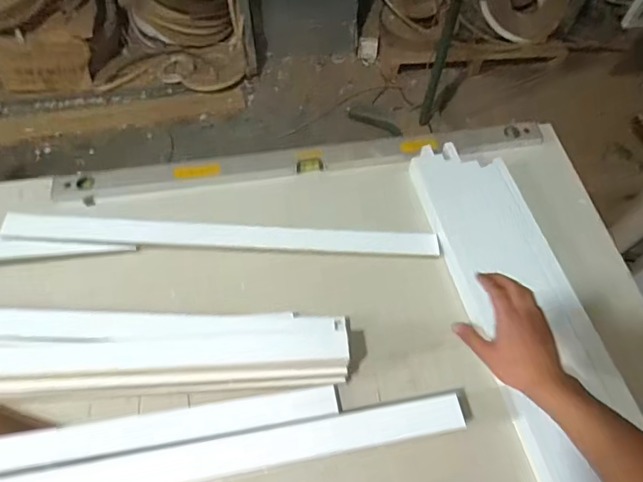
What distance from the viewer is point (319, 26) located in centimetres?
227.2

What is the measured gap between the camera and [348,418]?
73.5 cm

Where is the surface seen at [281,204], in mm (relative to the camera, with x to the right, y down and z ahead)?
(-81, -74, 975)

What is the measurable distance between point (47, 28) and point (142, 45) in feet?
1.23

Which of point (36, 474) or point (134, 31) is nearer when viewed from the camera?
point (36, 474)

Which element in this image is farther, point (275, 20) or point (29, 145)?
point (275, 20)

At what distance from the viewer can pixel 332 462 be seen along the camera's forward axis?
0.71 metres

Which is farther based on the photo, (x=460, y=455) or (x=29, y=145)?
(x=29, y=145)

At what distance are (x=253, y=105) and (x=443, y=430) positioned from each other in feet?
5.86

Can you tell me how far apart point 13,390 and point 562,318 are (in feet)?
2.88

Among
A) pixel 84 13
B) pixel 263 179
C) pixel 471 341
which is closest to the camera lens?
pixel 471 341

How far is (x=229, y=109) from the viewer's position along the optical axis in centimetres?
213.2

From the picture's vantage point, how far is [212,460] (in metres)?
0.75

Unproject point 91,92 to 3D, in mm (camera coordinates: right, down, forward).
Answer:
(-1040, -673, 2181)

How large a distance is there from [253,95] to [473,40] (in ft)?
3.23

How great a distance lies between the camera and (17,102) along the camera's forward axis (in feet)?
7.02

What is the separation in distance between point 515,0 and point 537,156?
1532 millimetres

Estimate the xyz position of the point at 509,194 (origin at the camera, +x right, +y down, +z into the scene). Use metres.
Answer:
(0.353, -0.087, 0.907)

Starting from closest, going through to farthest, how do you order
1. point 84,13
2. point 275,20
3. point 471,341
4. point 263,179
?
point 471,341 < point 263,179 < point 84,13 < point 275,20

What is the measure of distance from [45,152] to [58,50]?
1.445 ft

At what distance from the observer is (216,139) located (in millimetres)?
2041

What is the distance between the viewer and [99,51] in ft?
7.01

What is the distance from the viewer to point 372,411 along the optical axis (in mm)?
730
